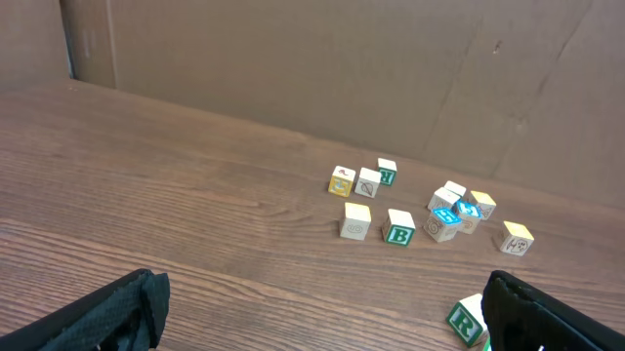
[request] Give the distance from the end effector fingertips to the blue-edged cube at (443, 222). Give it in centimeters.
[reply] 35.3
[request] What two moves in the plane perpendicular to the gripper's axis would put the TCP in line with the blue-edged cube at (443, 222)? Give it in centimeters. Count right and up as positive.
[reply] (16.6, -15.9)
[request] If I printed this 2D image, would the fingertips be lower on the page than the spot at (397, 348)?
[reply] no
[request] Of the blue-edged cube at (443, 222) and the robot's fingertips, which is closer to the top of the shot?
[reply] the blue-edged cube at (443, 222)
